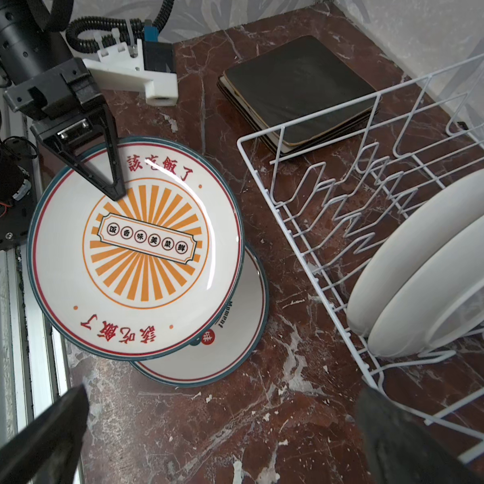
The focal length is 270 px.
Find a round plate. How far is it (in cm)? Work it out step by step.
Position in the image: (136, 263)
Opposite edges: (38, 300), (235, 201)
Size in pixels = √((235 − 38)² + (300 − 201)²) = 220 px
Actual size ≈ 20.5 cm
Depth = focal length × actual size / size in pixels = 270 × 20.5 / 220 = 25.2 cm
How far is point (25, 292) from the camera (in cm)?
37.5
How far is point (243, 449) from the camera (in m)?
0.297
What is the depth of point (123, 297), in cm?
27.0
